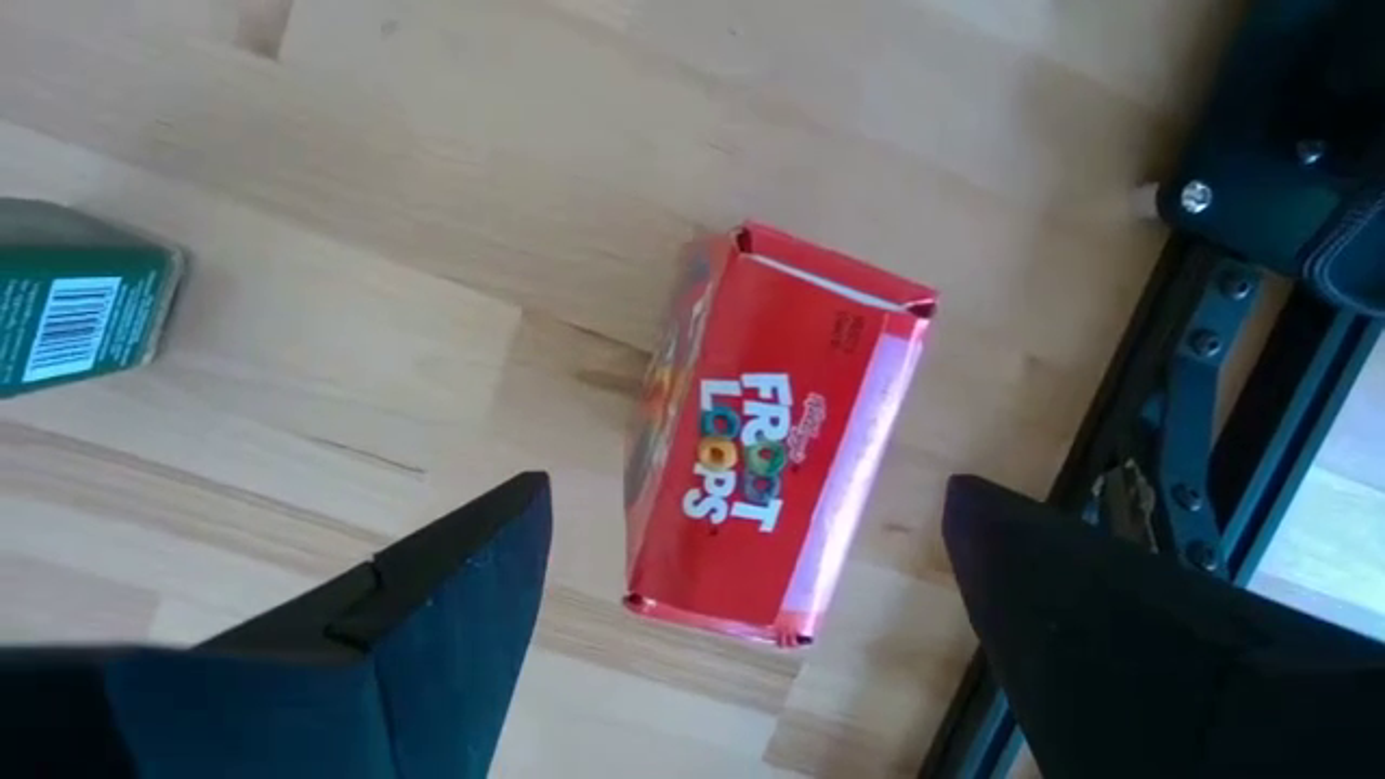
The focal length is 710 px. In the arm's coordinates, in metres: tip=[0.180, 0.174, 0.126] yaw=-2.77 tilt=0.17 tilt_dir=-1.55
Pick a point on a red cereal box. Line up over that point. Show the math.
Red cereal box: pixel (786, 358)
Going straight down, the gripper lands at: (742, 469)
Error right in the image ≈ 0.008 m
Error up in the image ≈ 0.020 m
Image right, in the arm's axes = (cos(yaw), sin(yaw)) = (cos(-2.77), sin(-2.77)) = (-0.932, -0.363)
Image up, in the arm's axes = (-sin(yaw), cos(yaw)) = (0.363, -0.932)
Move = error right × image right + error up × image up = 0.008 × (-0.932, -0.363) + 0.020 × (0.363, -0.932) = (0.000, -0.022) m
Target = tip + move = (0.180, 0.174) + (0.000, -0.022) = (0.180, 0.152) m
Length of the move = √(0.000² + (-0.022)²) = 0.022 m
Lined up already (within 0.02 m)? 0.022 ≥ 0.02, so no
